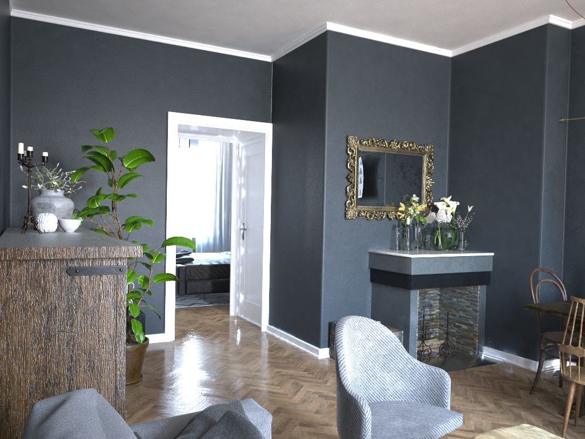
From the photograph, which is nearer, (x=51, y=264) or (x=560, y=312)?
(x=51, y=264)

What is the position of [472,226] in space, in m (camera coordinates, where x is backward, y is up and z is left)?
(-4.97, 0.01, -1.76)

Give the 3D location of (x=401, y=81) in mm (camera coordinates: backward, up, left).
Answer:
(-4940, 1424, -1061)

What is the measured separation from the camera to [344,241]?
4.68m

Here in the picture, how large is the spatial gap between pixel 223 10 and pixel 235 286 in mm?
3333

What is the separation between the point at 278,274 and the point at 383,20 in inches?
105

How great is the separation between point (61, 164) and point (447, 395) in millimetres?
3823

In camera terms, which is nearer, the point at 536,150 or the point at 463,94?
the point at 536,150

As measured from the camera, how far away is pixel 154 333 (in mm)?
5021

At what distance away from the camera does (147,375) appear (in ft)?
13.1

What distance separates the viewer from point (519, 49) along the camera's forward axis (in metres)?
4.51

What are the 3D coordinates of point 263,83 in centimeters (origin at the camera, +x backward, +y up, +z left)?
(-549, 156, 32)

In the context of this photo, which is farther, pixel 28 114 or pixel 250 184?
pixel 250 184

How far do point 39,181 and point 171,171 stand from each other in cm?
118

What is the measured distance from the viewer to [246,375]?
13.2ft

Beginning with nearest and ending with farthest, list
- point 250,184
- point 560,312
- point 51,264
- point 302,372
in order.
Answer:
1. point 51,264
2. point 560,312
3. point 302,372
4. point 250,184

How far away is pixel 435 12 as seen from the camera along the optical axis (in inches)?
167

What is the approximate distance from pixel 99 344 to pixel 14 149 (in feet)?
11.0

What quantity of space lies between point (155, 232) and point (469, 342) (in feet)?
10.6

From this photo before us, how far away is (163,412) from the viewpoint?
3.26 meters

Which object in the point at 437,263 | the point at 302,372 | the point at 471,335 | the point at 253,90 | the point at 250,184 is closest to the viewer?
the point at 302,372

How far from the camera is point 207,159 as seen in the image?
9.94 m

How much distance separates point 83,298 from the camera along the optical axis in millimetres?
1710
